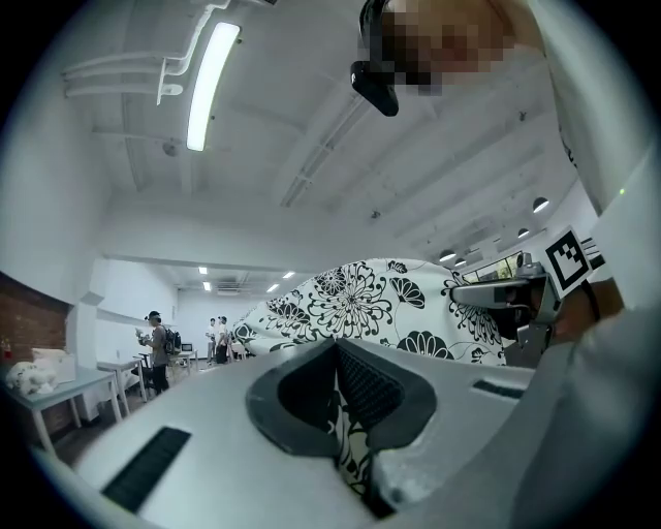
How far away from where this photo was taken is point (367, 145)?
3033 mm

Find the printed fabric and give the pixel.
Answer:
(360,300)
